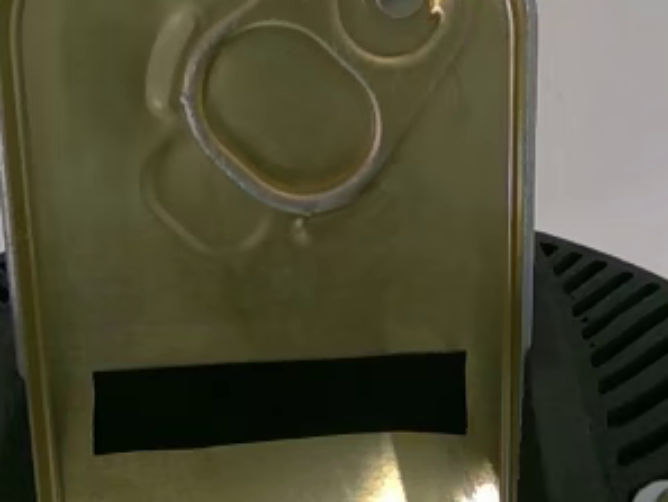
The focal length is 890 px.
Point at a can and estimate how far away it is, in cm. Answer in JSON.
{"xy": [262, 59], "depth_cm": 9.1}
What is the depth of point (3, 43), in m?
0.089
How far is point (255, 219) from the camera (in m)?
0.093
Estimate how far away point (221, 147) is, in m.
0.092
